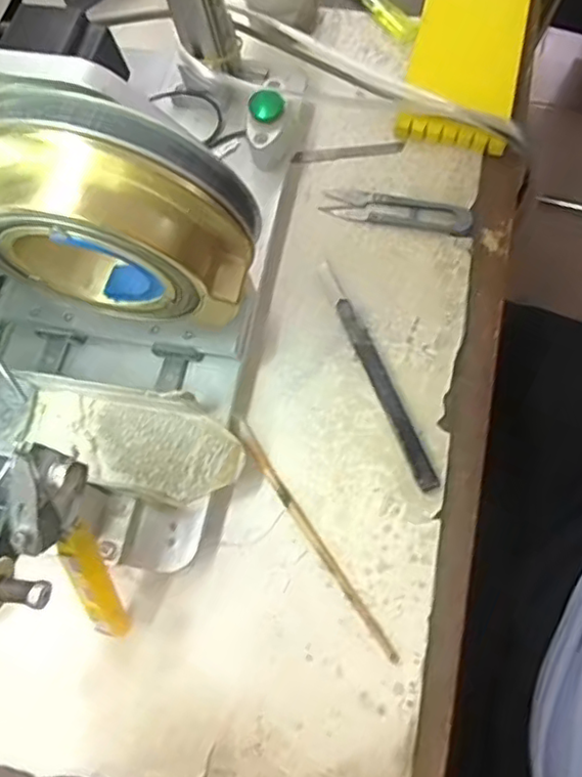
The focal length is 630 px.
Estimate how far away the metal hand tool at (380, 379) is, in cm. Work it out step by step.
Edge pixels: (324, 264), (434, 492)
Physical span across the view ≈ 15.4 cm
Span in pixels = √((434 - 324)² + (492 - 264)²) = 253 px
Distance from the camera = focal length · physical span / span in pixels = 630 · 15.4 / 253 = 38.3 cm
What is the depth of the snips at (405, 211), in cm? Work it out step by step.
Edge pixels: (324, 201), (473, 223)
Physical span across the view ≈ 10.3 cm
Span in pixels = √((473 - 324)² + (223 - 201)²) = 151 px
Distance from the camera = focal length · physical span / span in pixels = 630 · 10.3 / 151 = 43.0 cm
